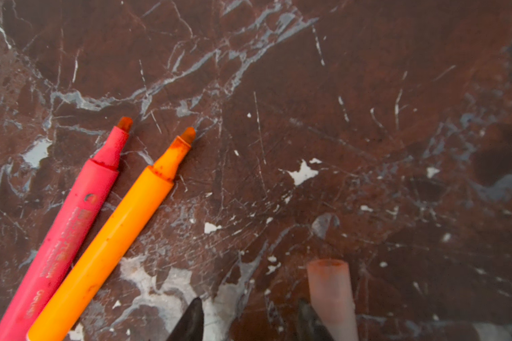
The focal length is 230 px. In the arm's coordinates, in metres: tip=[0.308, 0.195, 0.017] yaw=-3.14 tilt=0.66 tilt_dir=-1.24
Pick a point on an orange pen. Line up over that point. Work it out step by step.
Orange pen: pixel (152, 186)
Going straight down, the gripper lands at: (248, 302)
Gap right in the picture ≈ -0.042 m
Gap up in the picture ≈ 0.048 m
Picture right, in the arm's axes = (cos(yaw), sin(yaw)) = (cos(-3.14), sin(-3.14)) = (-1.000, -0.002)
Picture up, in the arm's axes = (-sin(yaw), cos(yaw)) = (0.002, -1.000)
Move = gap right × picture right + gap up × picture up = -0.042 × (-1.000, -0.002) + 0.048 × (0.002, -1.000) = (0.042, -0.048) m
New position = tip + move = (0.308, 0.195) + (0.042, -0.048) = (0.350, 0.147) m
Length of the move = √(0.042² + (-0.048)²) = 0.064 m
Already lined up (within 0.02 m)? 0.064 ≥ 0.02, so no
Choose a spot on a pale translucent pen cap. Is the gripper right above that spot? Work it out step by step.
Pale translucent pen cap: pixel (330, 283)
Going straight down, the gripper lands at: (248, 302)
Gap right in the picture ≈ 0.035 m
Gap up in the picture ≈ 0.009 m
Picture right, in the arm's axes = (cos(yaw), sin(yaw)) = (cos(-3.14), sin(-3.14)) = (-1.000, -0.002)
Picture up, in the arm's axes = (-sin(yaw), cos(yaw)) = (0.002, -1.000)
Move = gap right × picture right + gap up × picture up = 0.035 × (-1.000, -0.002) + 0.009 × (0.002, -1.000) = (-0.035, -0.009) m
New position = tip + move = (0.308, 0.195) + (-0.035, -0.009) = (0.273, 0.186) m
Length of the move = √((-0.035)² + (-0.009)²) = 0.036 m
Lined up (within 0.02 m)? 0.036 ≥ 0.02, so no
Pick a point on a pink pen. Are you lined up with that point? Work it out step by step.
Pink pen: pixel (98, 174)
Going straight down, the gripper lands at: (248, 302)
Gap right in the picture ≈ -0.074 m
Gap up in the picture ≈ 0.055 m
Picture right, in the arm's axes = (cos(yaw), sin(yaw)) = (cos(-3.14), sin(-3.14)) = (-1.000, -0.002)
Picture up, in the arm's axes = (-sin(yaw), cos(yaw)) = (0.002, -1.000)
Move = gap right × picture right + gap up × picture up = -0.074 × (-1.000, -0.002) + 0.055 × (0.002, -1.000) = (0.074, -0.055) m
New position = tip + move = (0.308, 0.195) + (0.074, -0.055) = (0.382, 0.140) m
Length of the move = √(0.074² + (-0.055)²) = 0.092 m
Lined up (within 0.02 m)? 0.092 ≥ 0.02, so no
